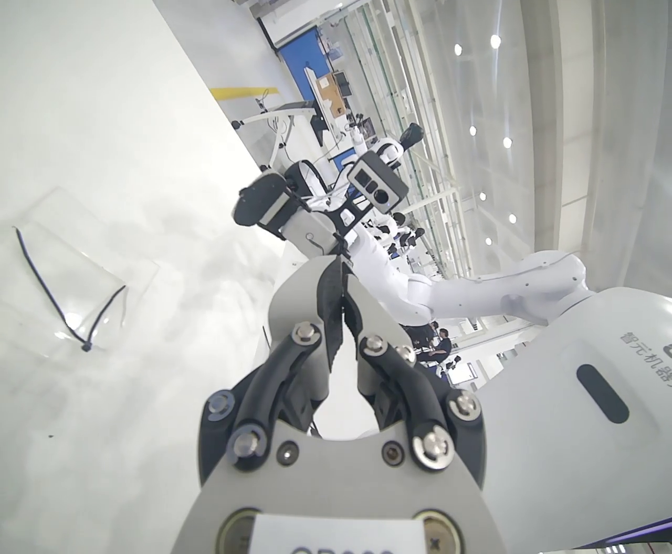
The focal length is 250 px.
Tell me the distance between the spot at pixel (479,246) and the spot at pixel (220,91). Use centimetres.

588.2 centimetres

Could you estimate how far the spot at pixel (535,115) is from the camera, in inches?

142.5 inches

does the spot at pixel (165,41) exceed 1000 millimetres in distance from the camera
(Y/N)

N

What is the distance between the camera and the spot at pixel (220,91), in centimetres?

212.6 centimetres

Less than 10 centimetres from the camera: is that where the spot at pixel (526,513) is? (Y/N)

N

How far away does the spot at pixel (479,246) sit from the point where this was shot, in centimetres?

597.6 centimetres

